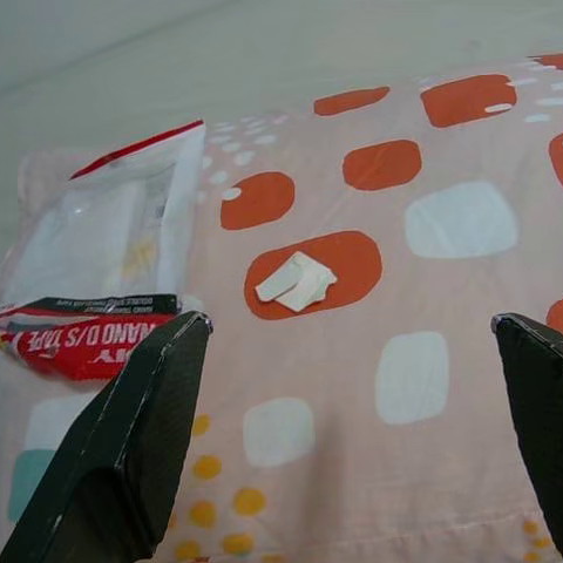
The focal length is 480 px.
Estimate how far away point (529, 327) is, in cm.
9.6
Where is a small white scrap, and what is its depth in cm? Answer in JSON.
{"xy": [300, 282], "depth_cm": 26.4}
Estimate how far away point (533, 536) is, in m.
0.224
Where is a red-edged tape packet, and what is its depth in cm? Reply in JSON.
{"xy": [76, 339], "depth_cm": 25.3}
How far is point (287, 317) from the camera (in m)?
0.257
